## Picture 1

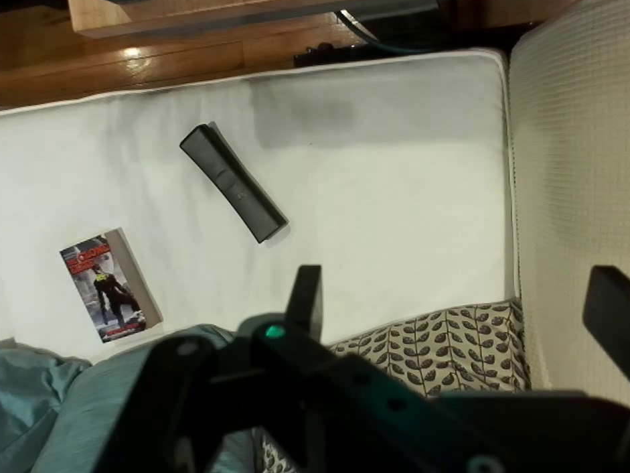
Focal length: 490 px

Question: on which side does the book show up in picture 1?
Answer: Left.

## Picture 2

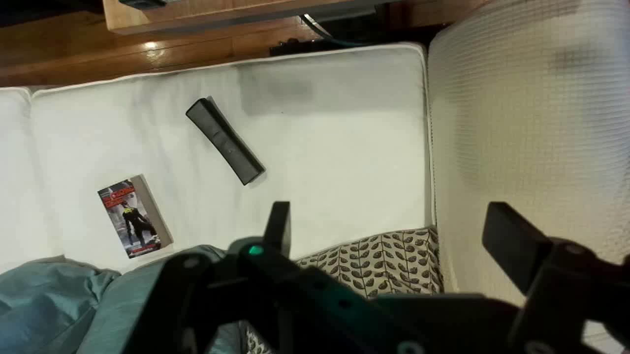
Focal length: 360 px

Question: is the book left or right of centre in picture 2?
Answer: Left.

